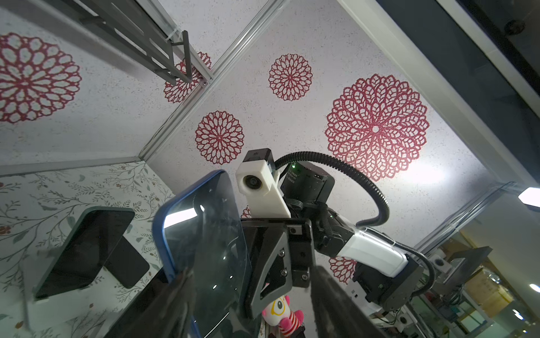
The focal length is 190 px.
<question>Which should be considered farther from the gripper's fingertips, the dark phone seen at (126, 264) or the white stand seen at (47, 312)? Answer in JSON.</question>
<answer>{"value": "dark phone"}</answer>
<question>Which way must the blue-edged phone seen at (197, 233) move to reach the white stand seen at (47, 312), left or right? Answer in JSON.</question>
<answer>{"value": "left"}</answer>
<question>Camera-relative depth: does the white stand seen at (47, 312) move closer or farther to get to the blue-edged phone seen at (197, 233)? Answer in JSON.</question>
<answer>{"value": "closer"}</answer>
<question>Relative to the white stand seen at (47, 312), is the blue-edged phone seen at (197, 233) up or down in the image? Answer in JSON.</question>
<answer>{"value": "up"}</answer>
